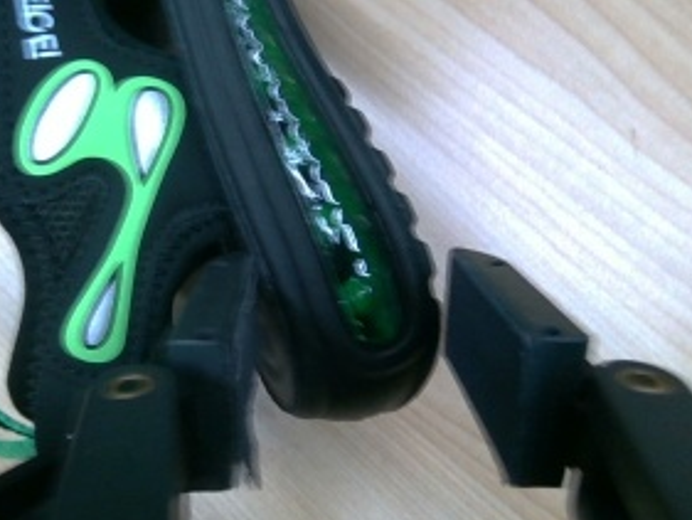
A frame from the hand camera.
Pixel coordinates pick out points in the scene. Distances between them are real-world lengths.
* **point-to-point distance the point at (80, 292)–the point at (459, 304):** 0.075 meters
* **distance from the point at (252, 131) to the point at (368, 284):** 0.038 meters
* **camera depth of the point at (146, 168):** 0.110 meters
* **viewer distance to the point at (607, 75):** 0.186 meters
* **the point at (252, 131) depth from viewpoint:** 0.105 meters
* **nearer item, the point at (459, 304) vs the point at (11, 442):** the point at (459, 304)
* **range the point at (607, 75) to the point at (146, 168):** 0.157 meters
